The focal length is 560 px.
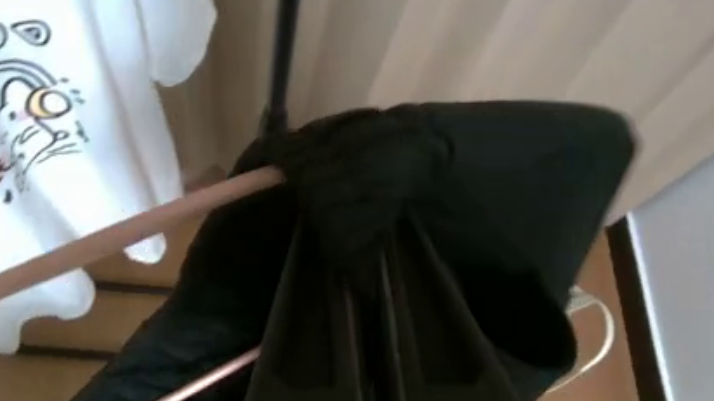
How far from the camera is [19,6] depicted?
48.8 cm

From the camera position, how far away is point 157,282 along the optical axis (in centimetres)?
132.8

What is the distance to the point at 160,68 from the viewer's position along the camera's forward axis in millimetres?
658

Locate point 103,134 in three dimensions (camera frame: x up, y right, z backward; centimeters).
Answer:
(7.9, -30.5, -65.9)

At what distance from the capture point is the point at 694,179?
1.444 meters

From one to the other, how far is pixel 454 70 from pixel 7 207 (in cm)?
81.6

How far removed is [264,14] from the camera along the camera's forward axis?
991mm

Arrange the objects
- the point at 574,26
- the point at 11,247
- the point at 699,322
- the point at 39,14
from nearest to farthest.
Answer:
1. the point at 39,14
2. the point at 11,247
3. the point at 574,26
4. the point at 699,322

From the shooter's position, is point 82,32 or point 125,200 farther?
point 125,200

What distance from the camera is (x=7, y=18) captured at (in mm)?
490

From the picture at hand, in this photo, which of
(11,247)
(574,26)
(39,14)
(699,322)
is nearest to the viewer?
(39,14)

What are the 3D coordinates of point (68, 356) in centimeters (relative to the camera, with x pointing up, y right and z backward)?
(-35.2, -64.9, -119.9)

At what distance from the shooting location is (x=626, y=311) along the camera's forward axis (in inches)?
61.00

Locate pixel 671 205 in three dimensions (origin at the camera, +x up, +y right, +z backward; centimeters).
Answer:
(-1.6, 80.1, -150.2)

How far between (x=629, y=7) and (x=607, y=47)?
0.091 m

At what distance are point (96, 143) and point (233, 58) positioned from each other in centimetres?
48.5

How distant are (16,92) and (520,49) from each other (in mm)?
837

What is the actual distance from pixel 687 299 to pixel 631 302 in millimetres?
180

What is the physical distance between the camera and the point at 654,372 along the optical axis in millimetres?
1414

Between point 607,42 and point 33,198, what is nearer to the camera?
point 33,198

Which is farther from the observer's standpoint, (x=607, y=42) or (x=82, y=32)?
(x=607, y=42)

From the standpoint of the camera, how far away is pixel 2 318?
818 millimetres

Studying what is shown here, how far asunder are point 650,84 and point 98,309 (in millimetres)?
1279
